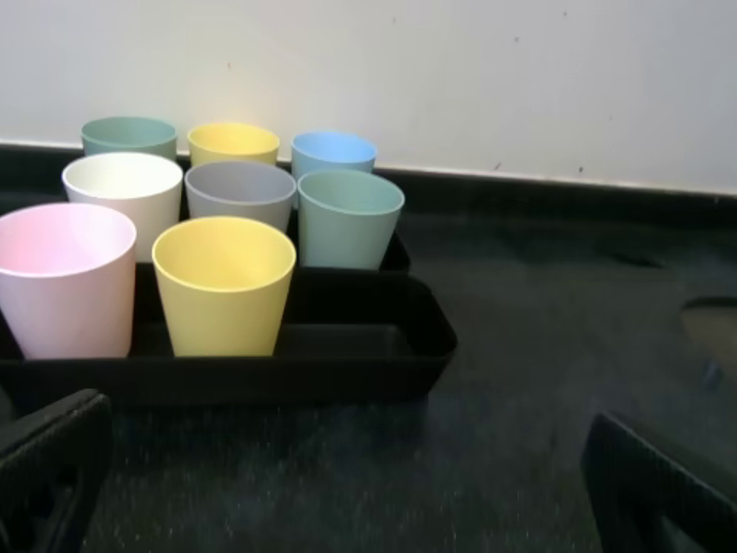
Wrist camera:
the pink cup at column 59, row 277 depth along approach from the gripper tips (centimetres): 12.3
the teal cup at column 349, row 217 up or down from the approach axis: down
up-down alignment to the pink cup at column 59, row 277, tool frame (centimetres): down: 2.6
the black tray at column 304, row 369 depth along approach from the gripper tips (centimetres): 15.0
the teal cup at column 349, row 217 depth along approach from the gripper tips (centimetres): 24.2
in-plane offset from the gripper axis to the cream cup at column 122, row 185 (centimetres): left: 16.1 and down: 2.5
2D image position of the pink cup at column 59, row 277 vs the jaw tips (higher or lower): higher
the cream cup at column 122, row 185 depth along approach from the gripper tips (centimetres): 26.7
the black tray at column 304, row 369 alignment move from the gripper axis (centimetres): left: 2.0 and down: 9.2
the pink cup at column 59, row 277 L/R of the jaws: left
